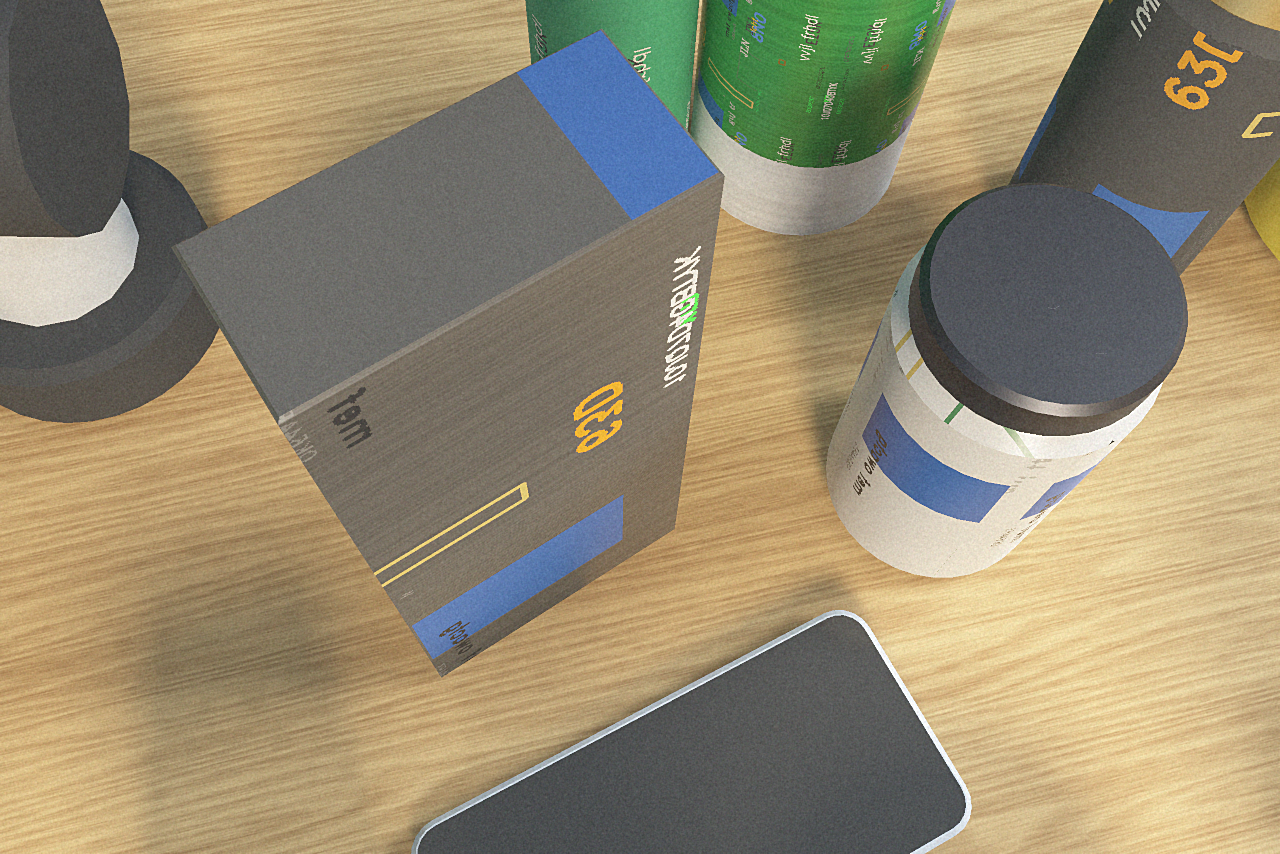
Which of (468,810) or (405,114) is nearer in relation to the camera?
(468,810)

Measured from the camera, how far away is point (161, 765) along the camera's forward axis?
34.5 cm

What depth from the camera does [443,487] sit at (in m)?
0.241

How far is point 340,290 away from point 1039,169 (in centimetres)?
26.6

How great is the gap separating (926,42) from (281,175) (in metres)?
0.229

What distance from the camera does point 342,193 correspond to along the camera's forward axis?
0.656 ft

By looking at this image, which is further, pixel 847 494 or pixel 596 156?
pixel 847 494

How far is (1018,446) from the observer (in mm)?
276

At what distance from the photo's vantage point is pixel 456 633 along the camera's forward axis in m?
0.329

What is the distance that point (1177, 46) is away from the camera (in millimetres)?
305

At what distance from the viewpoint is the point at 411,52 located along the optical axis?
452mm

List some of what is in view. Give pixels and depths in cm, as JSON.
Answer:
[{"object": "jar", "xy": [1002, 375], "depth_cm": 26.3}]

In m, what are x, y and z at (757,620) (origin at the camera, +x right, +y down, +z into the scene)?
(0.036, 0.060, 0.366)

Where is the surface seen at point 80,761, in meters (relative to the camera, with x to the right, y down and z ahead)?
(-0.163, 0.097, 0.345)

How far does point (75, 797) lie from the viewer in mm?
341

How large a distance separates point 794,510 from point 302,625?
0.157m

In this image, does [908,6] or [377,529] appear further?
[908,6]

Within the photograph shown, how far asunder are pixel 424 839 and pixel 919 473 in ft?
0.555
